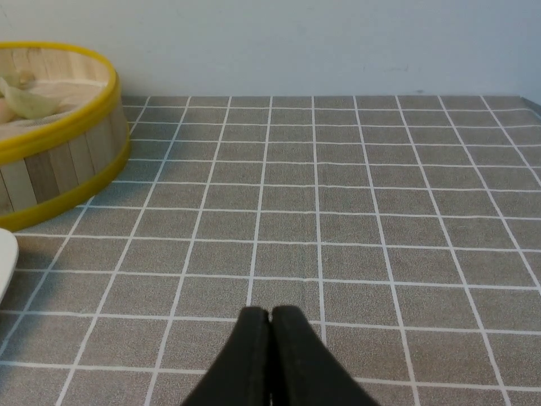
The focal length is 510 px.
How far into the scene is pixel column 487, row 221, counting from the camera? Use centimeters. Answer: Depth: 38.0 cm.
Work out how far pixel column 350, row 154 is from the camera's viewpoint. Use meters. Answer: I'd estimate 0.458 m.
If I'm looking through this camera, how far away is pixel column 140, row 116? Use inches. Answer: Roughly 20.4 in.
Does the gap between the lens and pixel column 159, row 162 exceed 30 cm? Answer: Yes.
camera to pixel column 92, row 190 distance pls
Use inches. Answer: Pixel column 92, row 190 sits about 15.4 in away.
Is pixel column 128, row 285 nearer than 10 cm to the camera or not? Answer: No.
